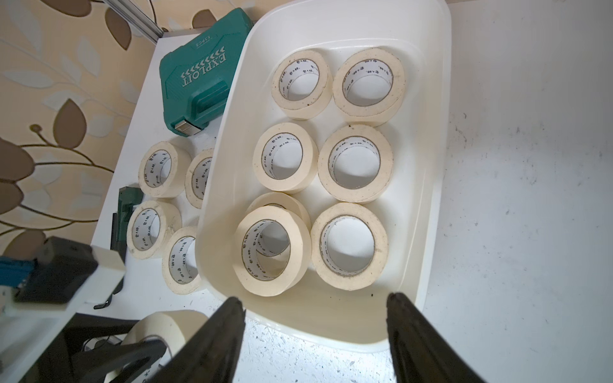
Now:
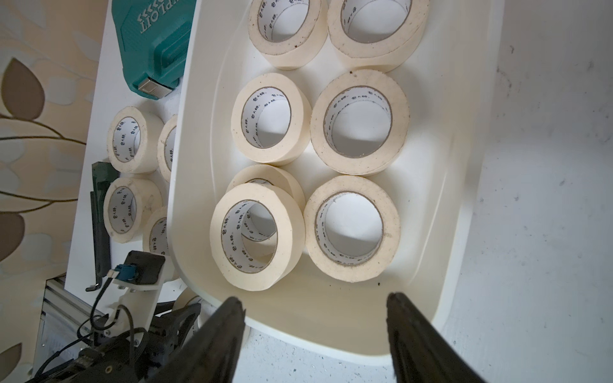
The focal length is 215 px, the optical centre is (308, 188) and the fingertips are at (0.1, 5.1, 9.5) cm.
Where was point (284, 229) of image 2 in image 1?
[296, 242]
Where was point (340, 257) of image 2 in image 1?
[340, 270]
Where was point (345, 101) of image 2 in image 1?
[344, 146]
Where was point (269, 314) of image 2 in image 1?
[280, 316]
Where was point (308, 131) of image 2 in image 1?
[315, 167]
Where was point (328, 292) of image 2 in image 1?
[329, 301]
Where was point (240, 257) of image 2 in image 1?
[256, 269]
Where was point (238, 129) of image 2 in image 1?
[258, 163]
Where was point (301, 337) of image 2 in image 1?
[308, 332]
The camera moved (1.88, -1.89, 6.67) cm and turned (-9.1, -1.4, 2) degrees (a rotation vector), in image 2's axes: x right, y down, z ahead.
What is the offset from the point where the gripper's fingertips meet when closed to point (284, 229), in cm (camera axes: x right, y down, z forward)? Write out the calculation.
In image 1: (296, 242)
Lens distortion: small
Corrected for the turn = (296, 242) rotated by (9.1, 1.4, -2) degrees = (303, 207)
Disparity in y = 207 - 229 = -22 px
Pixels from centre = 207 - 188 = 19 px
Depth = (focal length * move down - pixels from centre * move ahead) / disparity = (215 * (-1.89) - 19 * 6.67) / (-22) = (-406.35 - 126.73) / (-22) = -533.08 / (-22) = 24.2 cm
Right of the camera: about -2.7 cm
Down from the camera: about 4.3 cm
From the fingertips = (right, down, depth) - fingertips = (-2.7, 4.3, 24.2) - (0.1, 5.1, 9.5) = (-2.8, -0.8, 14.7) cm
Between the fingers? no
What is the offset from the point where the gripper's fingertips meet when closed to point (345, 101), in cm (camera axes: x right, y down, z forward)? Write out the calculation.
In image 1: (344, 146)
Lens distortion: small
Corrected for the turn = (344, 146) rotated by (9.1, 1.4, -2) degrees = (349, 107)
Disparity in y = 107 - 101 = 6 px, too small to triangulate
Depth by eye: about 27.4 cm
Right of the camera: about 4.7 cm
Down from the camera: about -10.3 cm
From the fingertips = (right, down, depth) - fingertips = (4.7, -10.3, 27.4) - (0.1, 5.1, 9.5) = (4.6, -15.4, 17.9) cm
Between the fingers? no
